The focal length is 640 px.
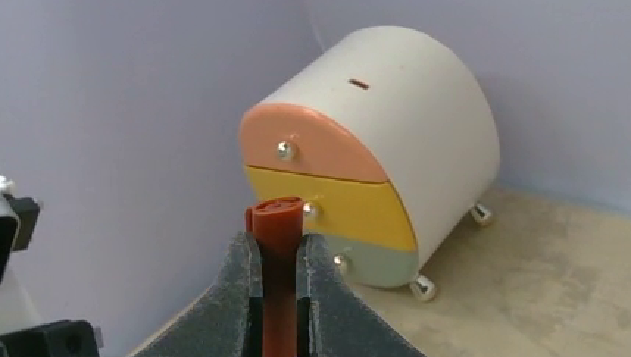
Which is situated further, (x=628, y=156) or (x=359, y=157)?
(x=628, y=156)

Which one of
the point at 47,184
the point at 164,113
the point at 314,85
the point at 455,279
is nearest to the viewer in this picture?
the point at 314,85

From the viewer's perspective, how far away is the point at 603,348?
1.813ft

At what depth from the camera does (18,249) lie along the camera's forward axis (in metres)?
0.25

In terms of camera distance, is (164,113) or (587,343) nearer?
(587,343)

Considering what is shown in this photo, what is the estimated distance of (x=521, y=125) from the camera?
745 millimetres

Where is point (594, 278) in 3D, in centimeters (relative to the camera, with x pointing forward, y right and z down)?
(61.9, 26.8, 9.6)

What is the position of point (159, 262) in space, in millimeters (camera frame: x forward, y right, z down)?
(873, -217, 116)

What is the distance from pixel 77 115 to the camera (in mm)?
772

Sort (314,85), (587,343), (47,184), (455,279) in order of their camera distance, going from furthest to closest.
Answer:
(47,184) > (455,279) > (314,85) > (587,343)

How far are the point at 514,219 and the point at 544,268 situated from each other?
9.2cm

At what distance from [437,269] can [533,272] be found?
10.6cm

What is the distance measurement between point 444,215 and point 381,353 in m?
0.58

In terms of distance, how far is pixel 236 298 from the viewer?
100 millimetres

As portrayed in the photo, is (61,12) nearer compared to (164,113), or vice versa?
(61,12)

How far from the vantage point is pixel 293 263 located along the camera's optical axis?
4.73 inches

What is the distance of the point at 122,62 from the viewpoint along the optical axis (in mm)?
795

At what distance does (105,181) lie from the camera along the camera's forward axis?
80.8 centimetres

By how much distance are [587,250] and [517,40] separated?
0.23 meters

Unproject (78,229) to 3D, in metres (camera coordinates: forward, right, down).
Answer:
(0.798, -0.303, 0.066)

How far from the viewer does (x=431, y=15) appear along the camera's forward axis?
0.75 meters

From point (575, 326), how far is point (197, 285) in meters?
0.52

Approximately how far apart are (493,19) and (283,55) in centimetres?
34.4
